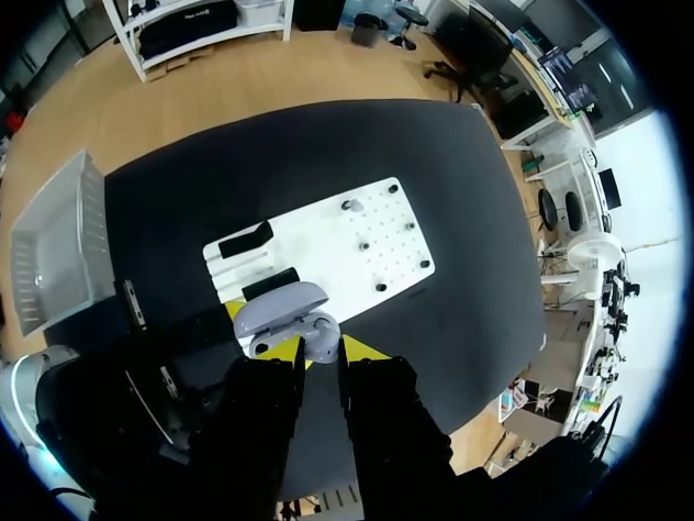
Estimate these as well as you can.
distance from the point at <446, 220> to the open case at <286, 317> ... 34.3 cm
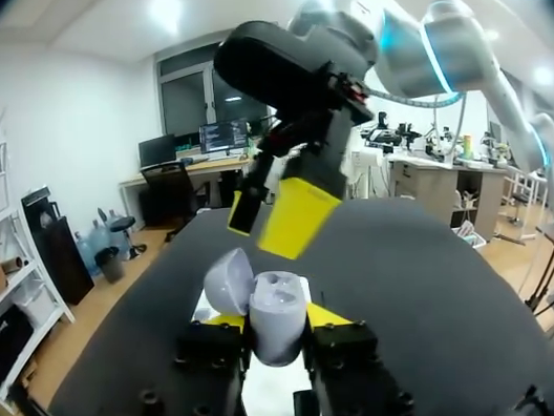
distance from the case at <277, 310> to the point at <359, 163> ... 112.5 cm
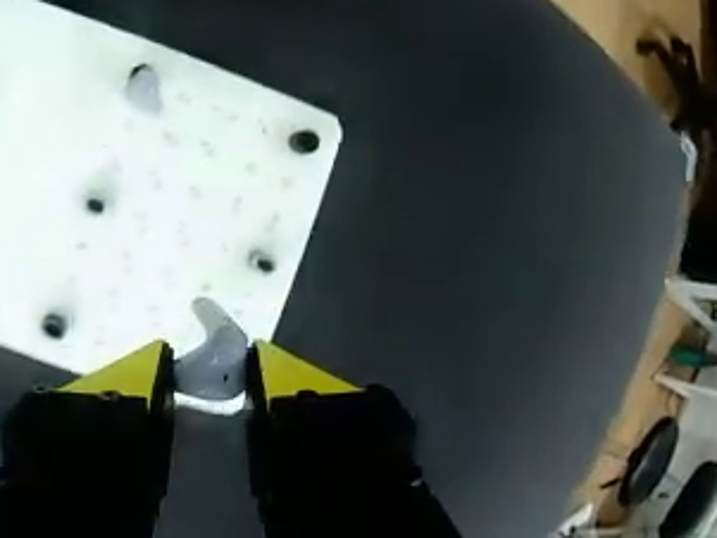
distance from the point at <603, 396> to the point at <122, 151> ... 42.4 cm
